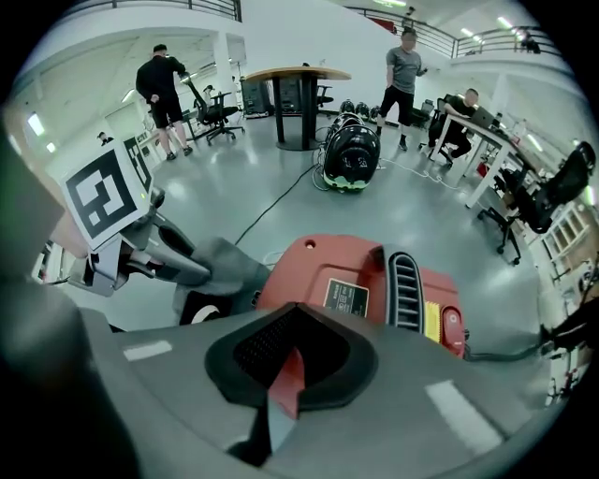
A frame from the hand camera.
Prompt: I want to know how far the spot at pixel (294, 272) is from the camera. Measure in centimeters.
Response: 13.5cm

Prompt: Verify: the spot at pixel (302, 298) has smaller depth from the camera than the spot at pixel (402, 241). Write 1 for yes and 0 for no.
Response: 1

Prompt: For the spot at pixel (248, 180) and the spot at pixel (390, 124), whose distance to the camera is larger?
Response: the spot at pixel (390, 124)

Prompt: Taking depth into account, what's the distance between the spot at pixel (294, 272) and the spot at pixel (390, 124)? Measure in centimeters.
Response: 409.5cm

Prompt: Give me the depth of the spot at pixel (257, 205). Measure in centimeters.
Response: 82.2cm

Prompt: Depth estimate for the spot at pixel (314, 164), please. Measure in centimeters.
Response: 110.6cm

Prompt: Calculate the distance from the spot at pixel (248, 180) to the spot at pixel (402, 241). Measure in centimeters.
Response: 109.1cm

